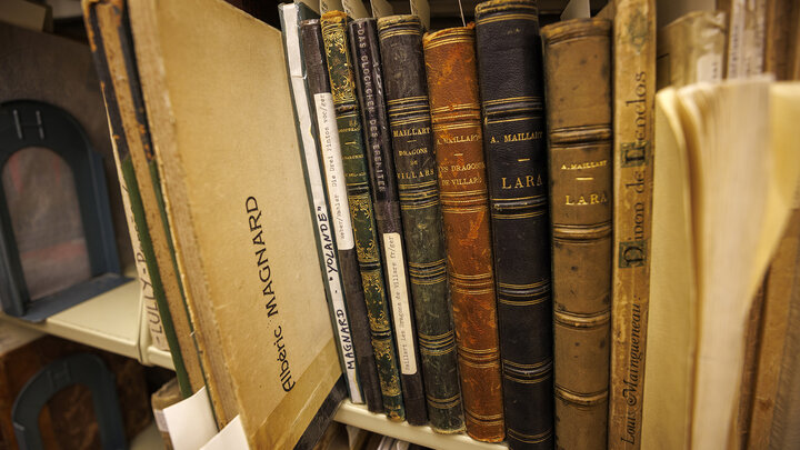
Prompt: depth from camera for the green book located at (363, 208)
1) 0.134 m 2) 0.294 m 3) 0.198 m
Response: 2

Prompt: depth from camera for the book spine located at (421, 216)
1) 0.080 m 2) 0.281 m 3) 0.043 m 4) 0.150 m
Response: 2

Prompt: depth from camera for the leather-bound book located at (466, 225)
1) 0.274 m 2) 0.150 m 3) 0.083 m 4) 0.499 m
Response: 1

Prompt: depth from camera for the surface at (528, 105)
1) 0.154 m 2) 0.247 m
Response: 2

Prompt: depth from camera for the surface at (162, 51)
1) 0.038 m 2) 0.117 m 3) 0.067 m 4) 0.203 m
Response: 4

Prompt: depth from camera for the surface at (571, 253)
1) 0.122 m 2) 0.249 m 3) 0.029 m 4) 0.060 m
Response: 2

